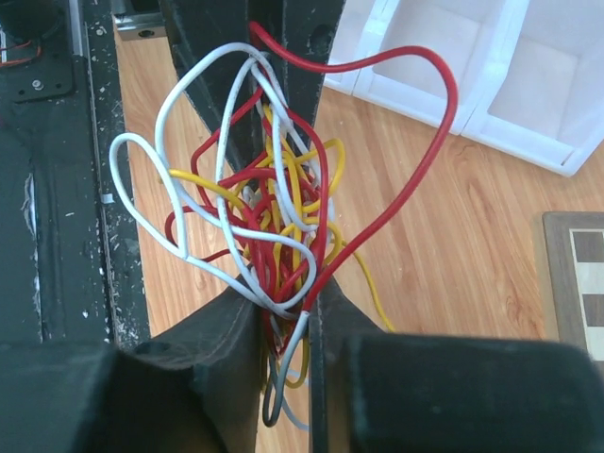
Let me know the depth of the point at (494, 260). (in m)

About 0.42 meters.

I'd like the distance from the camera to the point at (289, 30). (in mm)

The camera is 111 millimeters from the point at (289, 30).

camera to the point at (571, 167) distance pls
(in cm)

It's 41 centimeters away.

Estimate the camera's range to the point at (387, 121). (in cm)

About 45 centimeters from the camera.

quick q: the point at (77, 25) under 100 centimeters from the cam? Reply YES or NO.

YES

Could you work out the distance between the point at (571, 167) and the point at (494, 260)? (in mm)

Close to 121 millimeters.

